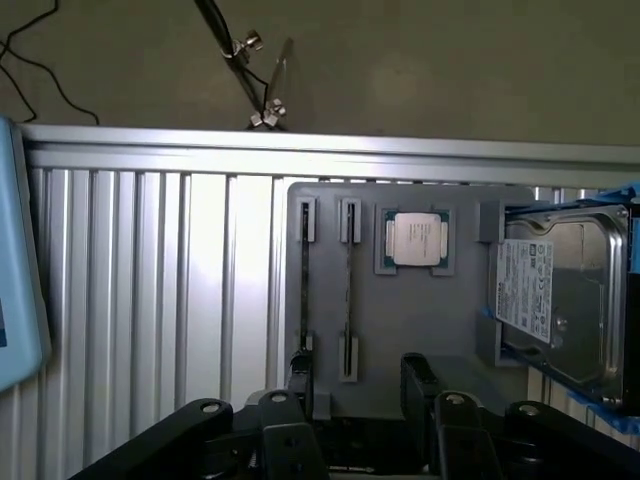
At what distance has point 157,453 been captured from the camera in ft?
0.259

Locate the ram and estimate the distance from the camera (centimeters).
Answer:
(348, 290), 32.2 centimeters

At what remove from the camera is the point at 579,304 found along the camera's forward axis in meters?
0.207

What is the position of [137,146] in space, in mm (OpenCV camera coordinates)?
(-155, -84, 333)

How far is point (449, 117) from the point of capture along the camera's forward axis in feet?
3.808

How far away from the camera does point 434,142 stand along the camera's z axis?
333 millimetres

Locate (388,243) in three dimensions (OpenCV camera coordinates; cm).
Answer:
(5.5, -0.1, 31.5)

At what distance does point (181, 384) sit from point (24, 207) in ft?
0.622

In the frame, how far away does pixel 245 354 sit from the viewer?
338mm

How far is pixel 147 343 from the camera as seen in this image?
337 mm

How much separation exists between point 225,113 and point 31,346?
97.3 centimetres

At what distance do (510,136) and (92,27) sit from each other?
4.210 feet

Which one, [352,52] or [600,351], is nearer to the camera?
[600,351]

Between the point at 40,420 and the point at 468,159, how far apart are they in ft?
1.420

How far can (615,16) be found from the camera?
3.813 ft

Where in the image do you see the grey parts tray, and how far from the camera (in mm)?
(420, 330), 328 mm

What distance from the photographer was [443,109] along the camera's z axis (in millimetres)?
1161

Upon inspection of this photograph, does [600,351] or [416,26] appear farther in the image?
[416,26]
